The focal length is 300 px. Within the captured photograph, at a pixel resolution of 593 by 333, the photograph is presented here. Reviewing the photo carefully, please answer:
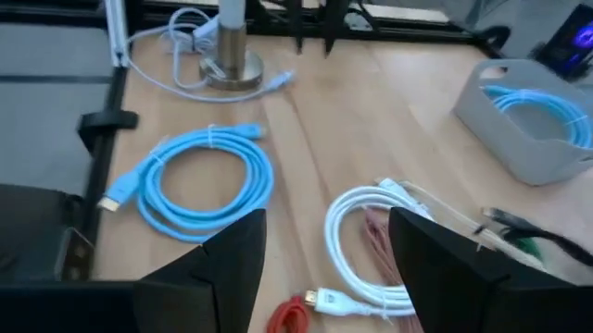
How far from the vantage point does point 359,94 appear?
18.98 inches

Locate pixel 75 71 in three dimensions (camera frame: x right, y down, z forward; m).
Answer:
(-0.309, -0.131, 0.404)

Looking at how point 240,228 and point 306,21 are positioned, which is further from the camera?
point 306,21

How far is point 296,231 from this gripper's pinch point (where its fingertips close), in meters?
0.202

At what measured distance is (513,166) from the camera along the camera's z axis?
0.408 meters

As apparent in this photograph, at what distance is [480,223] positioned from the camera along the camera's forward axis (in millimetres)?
351

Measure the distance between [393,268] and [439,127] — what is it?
0.887ft

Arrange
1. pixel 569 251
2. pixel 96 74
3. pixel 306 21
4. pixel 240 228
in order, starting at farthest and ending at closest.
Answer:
pixel 306 21 > pixel 96 74 > pixel 569 251 > pixel 240 228

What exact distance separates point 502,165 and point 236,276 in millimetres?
472

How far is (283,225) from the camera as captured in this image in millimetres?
307

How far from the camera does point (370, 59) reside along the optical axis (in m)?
0.566

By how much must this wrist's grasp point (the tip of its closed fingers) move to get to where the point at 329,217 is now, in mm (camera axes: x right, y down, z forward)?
(18, 31, 180)

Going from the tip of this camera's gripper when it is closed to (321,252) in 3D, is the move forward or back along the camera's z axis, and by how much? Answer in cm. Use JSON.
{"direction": "forward", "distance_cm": 18.4}

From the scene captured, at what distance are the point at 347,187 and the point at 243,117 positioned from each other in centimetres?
16.8

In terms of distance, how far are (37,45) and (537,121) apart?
2.543 ft

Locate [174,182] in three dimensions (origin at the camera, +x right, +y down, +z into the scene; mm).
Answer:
(-135, 16, 318)

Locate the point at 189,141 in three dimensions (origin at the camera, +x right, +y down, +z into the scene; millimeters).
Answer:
(-126, -30, 338)

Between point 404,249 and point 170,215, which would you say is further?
point 170,215

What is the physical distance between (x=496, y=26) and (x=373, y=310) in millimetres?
732

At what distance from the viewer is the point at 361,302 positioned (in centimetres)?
26.7

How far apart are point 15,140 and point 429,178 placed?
48.3 centimetres

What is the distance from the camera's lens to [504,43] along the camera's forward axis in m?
0.697

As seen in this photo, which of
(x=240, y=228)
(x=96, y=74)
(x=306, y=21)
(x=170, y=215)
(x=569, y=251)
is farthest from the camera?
(x=306, y=21)

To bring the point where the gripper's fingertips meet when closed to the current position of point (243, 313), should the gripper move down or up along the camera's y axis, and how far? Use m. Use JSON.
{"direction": "down", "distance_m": 0.020}

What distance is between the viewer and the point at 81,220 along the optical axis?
0.879 ft

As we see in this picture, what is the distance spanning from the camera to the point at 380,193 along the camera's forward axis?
33.2cm

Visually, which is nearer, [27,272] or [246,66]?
[27,272]
